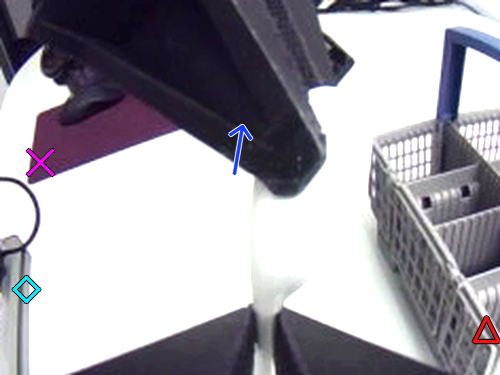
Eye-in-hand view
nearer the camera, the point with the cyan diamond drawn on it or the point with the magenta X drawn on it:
The point with the cyan diamond drawn on it.
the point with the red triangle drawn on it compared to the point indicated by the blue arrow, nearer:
The point indicated by the blue arrow.
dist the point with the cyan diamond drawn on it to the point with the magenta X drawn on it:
28.3 cm.
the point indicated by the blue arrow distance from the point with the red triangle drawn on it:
20.9 cm.
